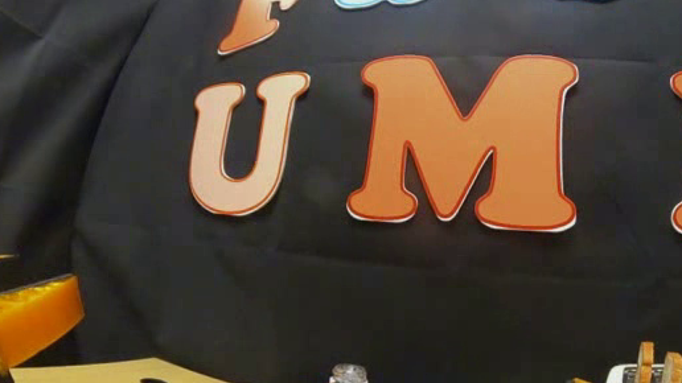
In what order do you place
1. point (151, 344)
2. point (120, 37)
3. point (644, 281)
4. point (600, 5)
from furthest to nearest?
point (120, 37), point (151, 344), point (600, 5), point (644, 281)

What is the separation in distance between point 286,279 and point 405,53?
0.501 meters

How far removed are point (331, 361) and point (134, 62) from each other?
42.67 inches

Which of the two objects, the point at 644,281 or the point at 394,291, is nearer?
the point at 644,281

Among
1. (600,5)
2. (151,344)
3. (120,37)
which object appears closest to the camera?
(600,5)

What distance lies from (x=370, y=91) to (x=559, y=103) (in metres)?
0.326

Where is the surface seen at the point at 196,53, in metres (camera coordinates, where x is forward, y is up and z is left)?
(0.999, 0.395, 0.392)

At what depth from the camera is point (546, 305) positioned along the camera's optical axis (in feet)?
1.734

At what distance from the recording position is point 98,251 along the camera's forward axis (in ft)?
3.193

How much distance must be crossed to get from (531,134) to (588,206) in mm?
153

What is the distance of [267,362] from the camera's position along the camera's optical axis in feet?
2.316

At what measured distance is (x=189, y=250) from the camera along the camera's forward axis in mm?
831

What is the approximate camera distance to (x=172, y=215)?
0.873 meters

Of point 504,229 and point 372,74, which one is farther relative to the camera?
point 372,74

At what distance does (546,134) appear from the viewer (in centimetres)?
57.4

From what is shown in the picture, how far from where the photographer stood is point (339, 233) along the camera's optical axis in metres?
0.689

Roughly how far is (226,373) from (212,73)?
73.7 cm

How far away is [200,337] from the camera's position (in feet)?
2.560

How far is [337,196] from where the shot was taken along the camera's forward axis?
2.311 ft

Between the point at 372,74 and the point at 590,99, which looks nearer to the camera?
the point at 590,99

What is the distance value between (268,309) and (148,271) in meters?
0.348

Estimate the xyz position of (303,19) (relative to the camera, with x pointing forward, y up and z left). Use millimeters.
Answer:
(870, 430, 103)

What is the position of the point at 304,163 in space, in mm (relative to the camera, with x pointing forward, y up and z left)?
(750, 57, 66)
